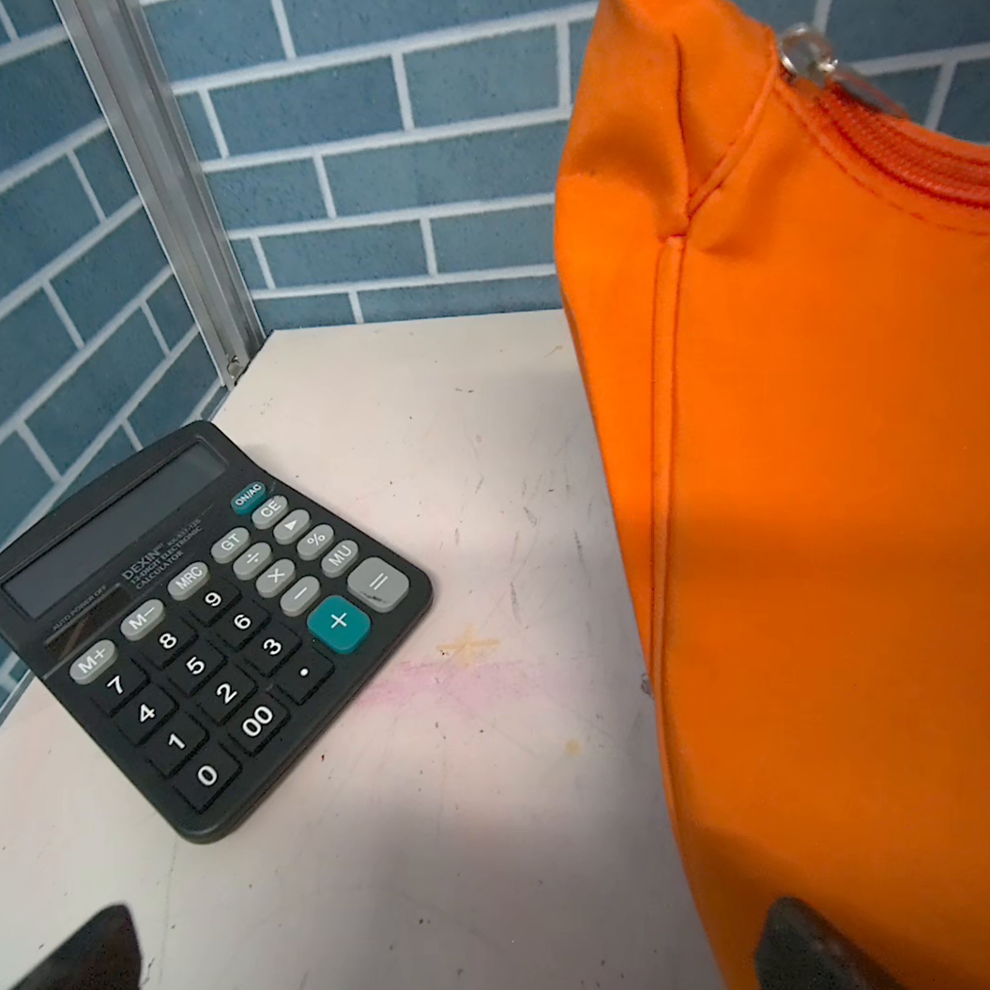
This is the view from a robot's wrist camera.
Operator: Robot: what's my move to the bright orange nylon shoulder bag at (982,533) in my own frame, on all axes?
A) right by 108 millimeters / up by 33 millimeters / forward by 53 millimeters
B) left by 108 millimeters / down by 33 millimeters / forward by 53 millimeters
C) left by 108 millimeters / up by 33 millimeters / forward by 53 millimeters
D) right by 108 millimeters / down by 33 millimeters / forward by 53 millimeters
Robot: A)
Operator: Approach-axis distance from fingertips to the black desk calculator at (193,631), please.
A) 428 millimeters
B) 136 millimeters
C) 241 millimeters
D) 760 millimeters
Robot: B)
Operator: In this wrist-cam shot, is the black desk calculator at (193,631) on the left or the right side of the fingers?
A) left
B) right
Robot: A)
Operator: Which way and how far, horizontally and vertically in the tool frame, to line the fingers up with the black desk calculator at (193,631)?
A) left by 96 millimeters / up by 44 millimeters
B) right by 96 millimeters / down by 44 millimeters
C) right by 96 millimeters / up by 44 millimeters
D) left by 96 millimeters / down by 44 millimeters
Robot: D)
